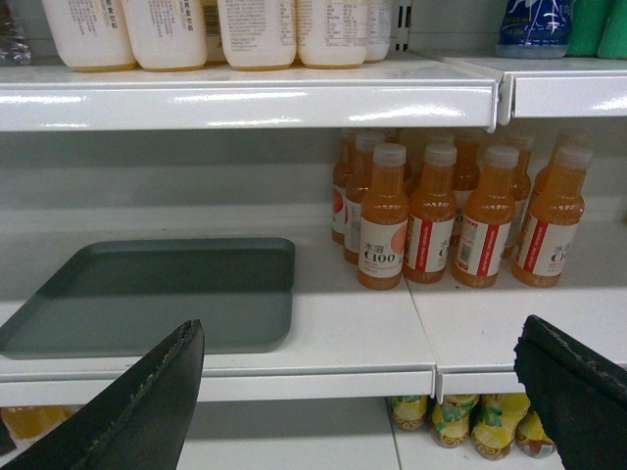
Depth to the spot at pixel (567,89), please.
30.3cm.

I'm trying to figure out how much farther back the spot at pixel (112,73) is than the spot at pixel (108,105). Any idea?
4.4cm.

Find the depth of the spot at pixel (4,331).
46.9cm.

Is the spot at pixel (312,334) farther from the camera than the spot at pixel (459,107), or is it the other way around?
The spot at pixel (312,334).

